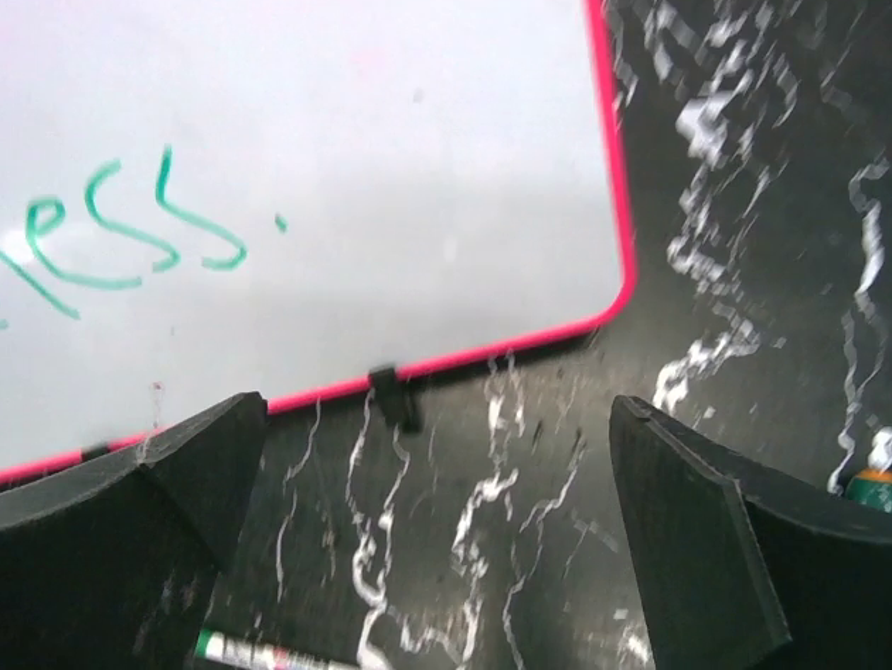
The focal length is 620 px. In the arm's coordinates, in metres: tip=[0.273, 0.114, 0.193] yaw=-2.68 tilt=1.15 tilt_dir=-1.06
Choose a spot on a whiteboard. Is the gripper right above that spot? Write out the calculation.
Whiteboard: at (228, 191)
Where the gripper would land: (489, 460)
Offset right in the image ≈ -0.086 m
Offset up in the image ≈ 0.091 m
Image right, in the arm's axes = (cos(yaw), sin(yaw)) = (cos(-2.68), sin(-2.68)) = (-0.895, -0.445)
Image up, in the arm's axes = (-sin(yaw), cos(yaw)) = (0.445, -0.895)
Move = offset right × image right + offset up × image up = -0.086 × (-0.895, -0.445) + 0.091 × (0.445, -0.895) = (0.117, -0.043) m
Target = tip + move = (0.273, 0.114) + (0.117, -0.043) = (0.390, 0.071) m
Distance to move = √(0.117² + (-0.043)²) = 0.125 m
Lined up (within 0.02 m)? 0.125 ≥ 0.02, so no
